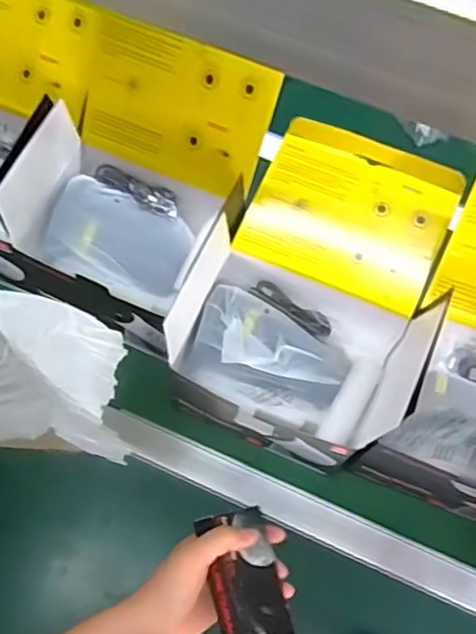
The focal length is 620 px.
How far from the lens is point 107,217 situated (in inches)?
27.86

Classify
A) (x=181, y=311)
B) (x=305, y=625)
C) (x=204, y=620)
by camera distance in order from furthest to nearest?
(x=305, y=625) > (x=181, y=311) > (x=204, y=620)

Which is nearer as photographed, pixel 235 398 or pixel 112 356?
pixel 112 356

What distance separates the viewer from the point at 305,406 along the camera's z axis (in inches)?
26.26

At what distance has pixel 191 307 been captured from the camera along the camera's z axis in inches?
24.17

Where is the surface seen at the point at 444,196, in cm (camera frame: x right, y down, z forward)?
(21.5, -12.1, 70.3)

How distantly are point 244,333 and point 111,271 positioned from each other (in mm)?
179

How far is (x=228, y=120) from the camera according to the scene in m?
0.668

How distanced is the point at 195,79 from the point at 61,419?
0.367 metres

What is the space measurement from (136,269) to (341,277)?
0.227m

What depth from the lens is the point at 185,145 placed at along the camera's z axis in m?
0.687

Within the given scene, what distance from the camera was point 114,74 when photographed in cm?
66.9

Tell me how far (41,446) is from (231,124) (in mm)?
396

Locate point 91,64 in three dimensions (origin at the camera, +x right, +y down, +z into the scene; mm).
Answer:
(-155, -257, 685)

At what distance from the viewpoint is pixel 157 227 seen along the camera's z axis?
2.346 feet

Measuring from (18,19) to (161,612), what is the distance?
0.626 metres

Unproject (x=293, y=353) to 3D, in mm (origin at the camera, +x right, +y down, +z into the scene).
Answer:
(55, 40, 636)

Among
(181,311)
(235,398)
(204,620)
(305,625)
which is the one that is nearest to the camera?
(204,620)

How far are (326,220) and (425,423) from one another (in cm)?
23.8

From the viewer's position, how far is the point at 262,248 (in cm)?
68.1

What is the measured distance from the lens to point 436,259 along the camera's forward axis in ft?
2.194

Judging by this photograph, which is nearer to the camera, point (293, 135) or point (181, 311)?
point (181, 311)

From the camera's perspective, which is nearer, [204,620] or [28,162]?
[204,620]
